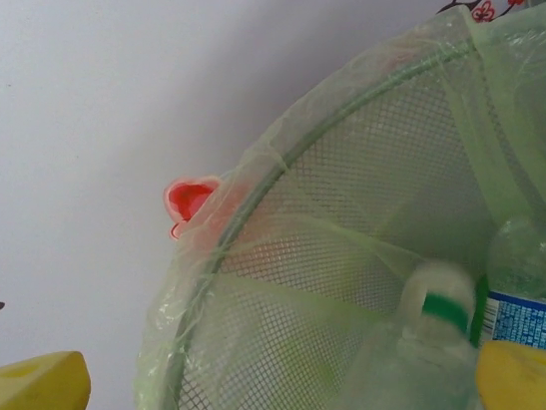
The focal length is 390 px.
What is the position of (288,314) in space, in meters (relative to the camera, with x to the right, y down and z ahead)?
(0.009, 0.059, 0.206)

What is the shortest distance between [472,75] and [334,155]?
6.8 centimetres

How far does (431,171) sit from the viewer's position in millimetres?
209

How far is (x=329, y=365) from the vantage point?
0.762ft

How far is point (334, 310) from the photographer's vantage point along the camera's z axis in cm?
23.1

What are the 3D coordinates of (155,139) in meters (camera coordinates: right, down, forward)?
(-0.070, -0.039, 0.233)

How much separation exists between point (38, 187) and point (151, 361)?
0.429 ft

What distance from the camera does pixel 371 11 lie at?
0.236 metres

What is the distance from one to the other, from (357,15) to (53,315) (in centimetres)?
29.1

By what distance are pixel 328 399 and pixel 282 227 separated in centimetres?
11.6

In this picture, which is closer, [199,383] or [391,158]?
[199,383]

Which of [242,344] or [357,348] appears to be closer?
[242,344]

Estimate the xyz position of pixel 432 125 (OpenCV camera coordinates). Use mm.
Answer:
(77, -39, 188)

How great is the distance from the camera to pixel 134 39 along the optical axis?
19.9cm

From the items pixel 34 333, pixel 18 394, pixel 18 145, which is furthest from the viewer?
pixel 34 333

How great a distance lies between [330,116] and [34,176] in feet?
0.552

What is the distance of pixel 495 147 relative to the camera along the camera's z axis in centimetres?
18.7

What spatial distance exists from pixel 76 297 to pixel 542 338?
29.0 centimetres

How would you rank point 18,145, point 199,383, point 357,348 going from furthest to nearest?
point 357,348, point 18,145, point 199,383

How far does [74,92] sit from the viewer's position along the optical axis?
203 millimetres

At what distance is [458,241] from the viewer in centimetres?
24.9

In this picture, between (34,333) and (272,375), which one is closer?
(272,375)

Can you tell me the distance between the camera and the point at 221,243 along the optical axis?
182mm
